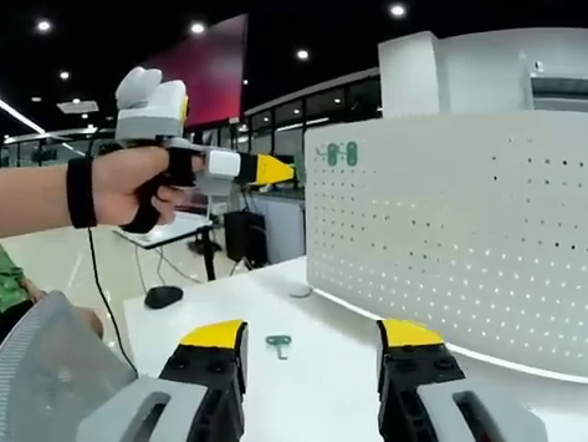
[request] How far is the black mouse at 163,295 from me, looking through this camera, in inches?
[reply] 20.8 in
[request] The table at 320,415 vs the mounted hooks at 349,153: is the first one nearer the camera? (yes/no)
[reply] yes
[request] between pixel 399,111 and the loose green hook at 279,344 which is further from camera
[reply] pixel 399,111
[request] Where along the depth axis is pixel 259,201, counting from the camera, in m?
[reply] 2.894 m
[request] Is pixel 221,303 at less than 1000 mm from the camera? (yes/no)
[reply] yes
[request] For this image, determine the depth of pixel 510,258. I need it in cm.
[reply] 26.1 cm
